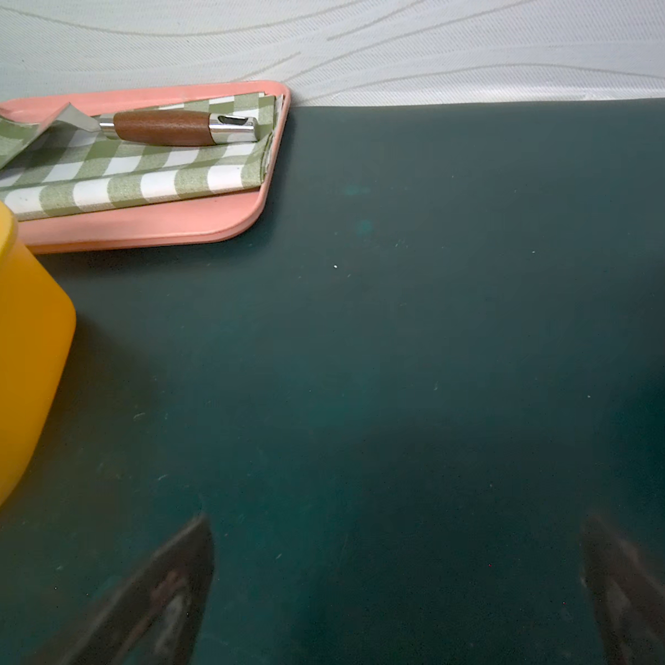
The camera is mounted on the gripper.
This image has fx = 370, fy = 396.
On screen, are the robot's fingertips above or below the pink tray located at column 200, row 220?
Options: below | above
below
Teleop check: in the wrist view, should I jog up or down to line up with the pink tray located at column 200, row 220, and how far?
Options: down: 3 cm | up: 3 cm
up: 3 cm
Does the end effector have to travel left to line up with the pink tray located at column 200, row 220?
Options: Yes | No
Yes
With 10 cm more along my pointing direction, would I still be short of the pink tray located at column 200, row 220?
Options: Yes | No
Yes
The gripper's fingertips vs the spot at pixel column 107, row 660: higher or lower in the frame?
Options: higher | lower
higher
